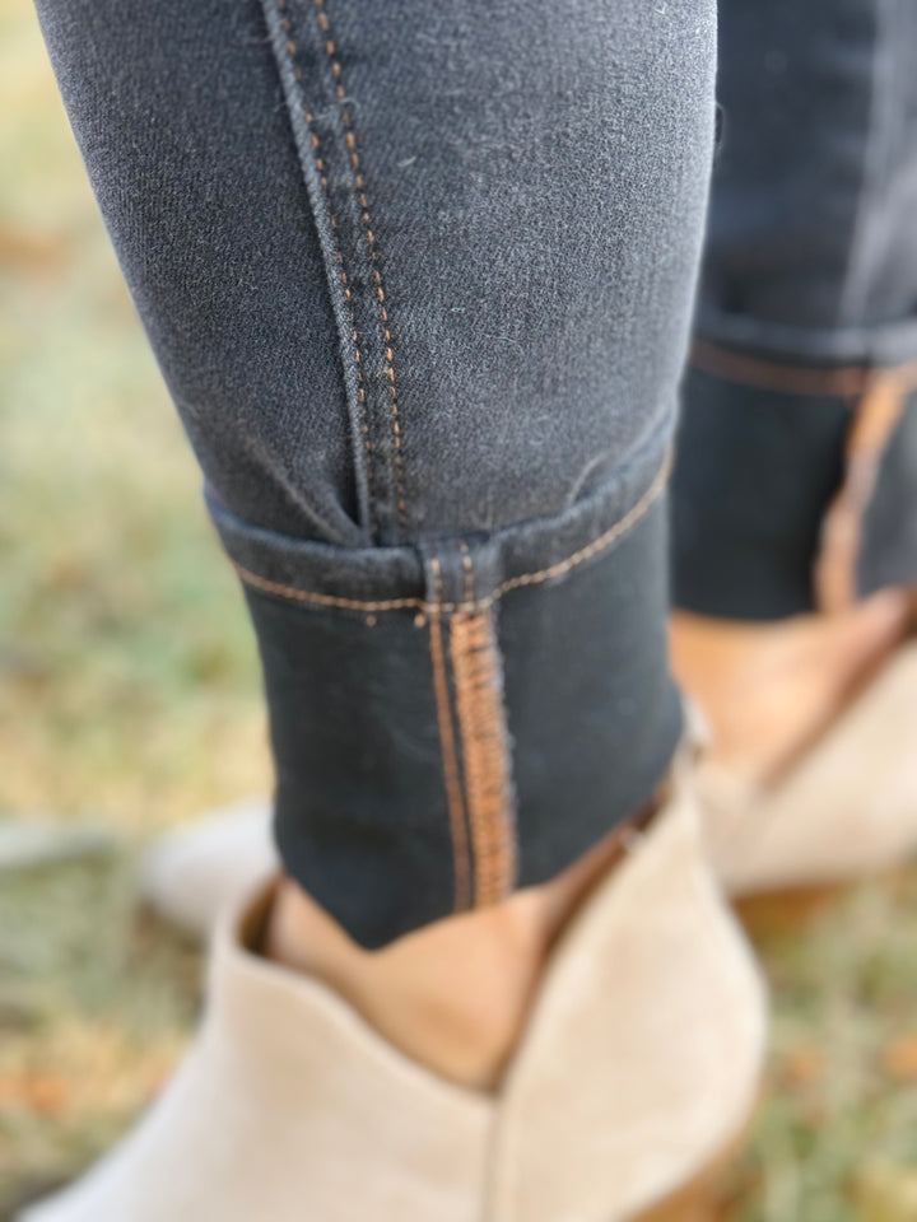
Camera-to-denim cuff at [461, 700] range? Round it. Its depth is about 17 inches.
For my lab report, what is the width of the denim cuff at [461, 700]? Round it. It's about 5 inches across.
